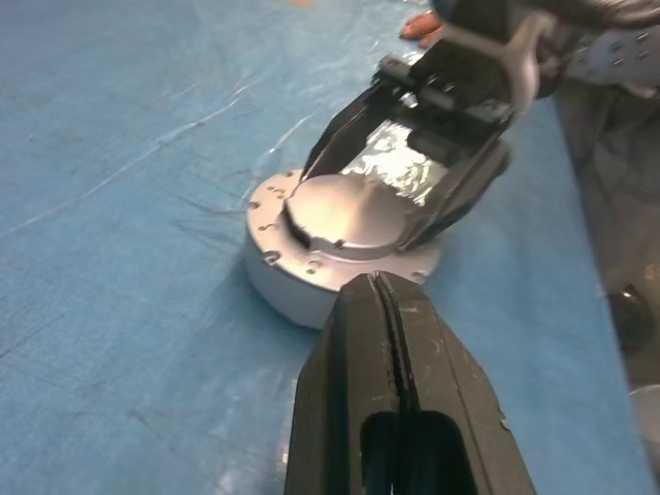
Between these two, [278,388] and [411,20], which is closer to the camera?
[278,388]

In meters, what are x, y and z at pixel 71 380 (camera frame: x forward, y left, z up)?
(0.154, 0.101, -0.049)

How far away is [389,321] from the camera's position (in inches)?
2.90

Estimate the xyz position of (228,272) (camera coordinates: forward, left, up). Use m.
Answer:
(0.204, 0.053, -0.011)

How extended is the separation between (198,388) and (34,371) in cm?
6.2

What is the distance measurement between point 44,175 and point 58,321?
105mm

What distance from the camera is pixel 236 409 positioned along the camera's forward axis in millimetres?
158

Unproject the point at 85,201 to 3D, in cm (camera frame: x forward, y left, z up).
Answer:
(22.0, 13.6, 2.7)

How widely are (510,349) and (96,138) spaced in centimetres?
27.5

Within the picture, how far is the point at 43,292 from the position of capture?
178 millimetres

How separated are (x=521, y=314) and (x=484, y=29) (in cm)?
14.4

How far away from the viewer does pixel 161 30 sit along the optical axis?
0.39 meters

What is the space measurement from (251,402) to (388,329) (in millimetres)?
109

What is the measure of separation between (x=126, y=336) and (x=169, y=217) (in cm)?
7.6

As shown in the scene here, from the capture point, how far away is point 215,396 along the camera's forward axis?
0.16m

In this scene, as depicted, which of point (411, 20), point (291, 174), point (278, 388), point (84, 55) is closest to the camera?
point (278, 388)

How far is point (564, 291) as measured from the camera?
0.794ft

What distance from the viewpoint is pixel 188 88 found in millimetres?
322

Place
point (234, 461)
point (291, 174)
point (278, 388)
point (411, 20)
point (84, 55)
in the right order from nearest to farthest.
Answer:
1. point (234, 461)
2. point (278, 388)
3. point (291, 174)
4. point (84, 55)
5. point (411, 20)

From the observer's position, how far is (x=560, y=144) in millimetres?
381

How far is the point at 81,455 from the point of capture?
13.8 centimetres

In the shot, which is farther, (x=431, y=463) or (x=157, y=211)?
(x=157, y=211)
